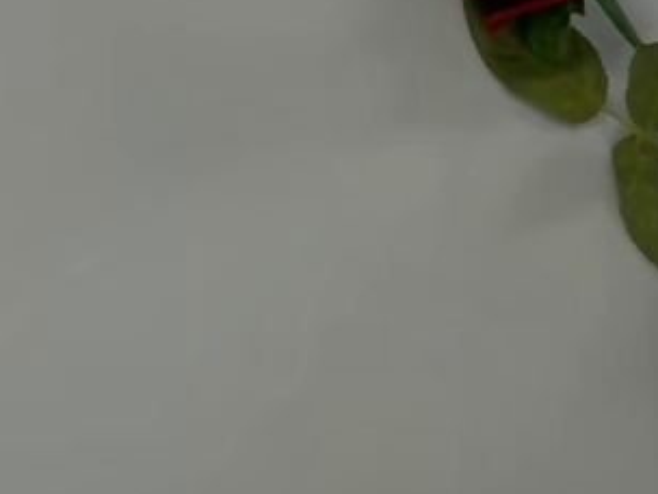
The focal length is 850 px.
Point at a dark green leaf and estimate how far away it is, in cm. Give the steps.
Position in the image: (646, 189)
Edge pixels: (638, 136), (657, 264)
Size in the image = √((657 − 638)² + (264 − 136)²) = 129 px
Physical size ≈ 5.6 cm
Depth = focal length × physical size / size in the image = 850 × 5.6 / 129 = 36.9 cm
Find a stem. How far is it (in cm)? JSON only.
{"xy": [613, 11], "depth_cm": 34.2}
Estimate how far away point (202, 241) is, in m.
0.316
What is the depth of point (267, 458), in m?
0.318
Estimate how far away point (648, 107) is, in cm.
34.1
